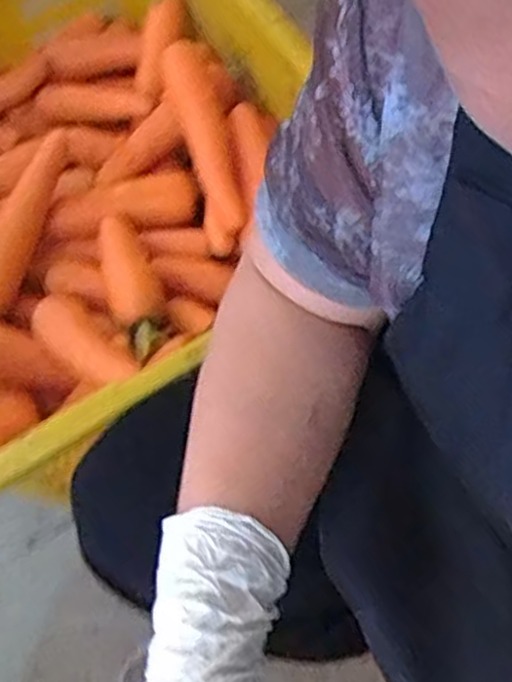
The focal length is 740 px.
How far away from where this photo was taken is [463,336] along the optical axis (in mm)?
310

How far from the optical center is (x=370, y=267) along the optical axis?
1.107 feet

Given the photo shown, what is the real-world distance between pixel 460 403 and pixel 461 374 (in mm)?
19

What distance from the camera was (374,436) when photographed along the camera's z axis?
47.1 cm

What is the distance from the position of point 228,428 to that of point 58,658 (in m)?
0.55

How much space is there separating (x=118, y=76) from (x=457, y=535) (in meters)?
0.65

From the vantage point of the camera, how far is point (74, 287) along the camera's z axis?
2.362 ft

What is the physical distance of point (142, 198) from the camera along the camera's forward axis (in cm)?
74.9

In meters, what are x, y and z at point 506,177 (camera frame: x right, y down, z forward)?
(0.087, -0.057, 0.257)

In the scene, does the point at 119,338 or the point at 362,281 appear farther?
the point at 119,338

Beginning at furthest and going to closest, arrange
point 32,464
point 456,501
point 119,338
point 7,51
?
point 7,51 → point 119,338 → point 32,464 → point 456,501

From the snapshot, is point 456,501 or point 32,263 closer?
point 456,501

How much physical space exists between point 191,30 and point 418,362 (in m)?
0.69

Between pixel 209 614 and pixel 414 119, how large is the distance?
8.48 inches

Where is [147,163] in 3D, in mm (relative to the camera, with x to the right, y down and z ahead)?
(-113, -186, 763)

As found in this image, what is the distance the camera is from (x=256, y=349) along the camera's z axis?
1.299 ft

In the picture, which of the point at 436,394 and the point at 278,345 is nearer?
the point at 436,394

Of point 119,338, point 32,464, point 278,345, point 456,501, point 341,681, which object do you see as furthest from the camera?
point 341,681

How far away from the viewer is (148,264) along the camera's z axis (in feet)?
2.33

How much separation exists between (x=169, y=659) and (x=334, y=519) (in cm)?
17.6

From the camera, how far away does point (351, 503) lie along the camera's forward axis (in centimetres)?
46.6

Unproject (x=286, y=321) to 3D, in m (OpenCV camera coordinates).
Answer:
(0.016, -0.011, 0.400)

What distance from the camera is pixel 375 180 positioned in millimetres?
297
